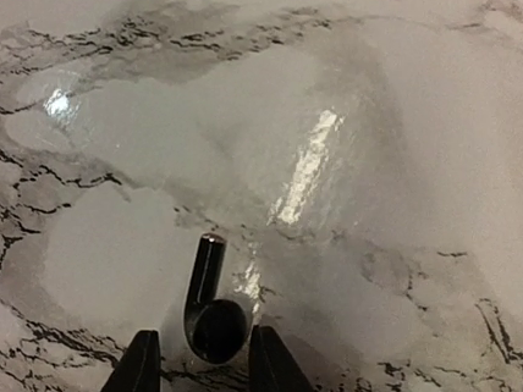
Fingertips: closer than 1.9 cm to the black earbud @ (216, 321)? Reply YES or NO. YES
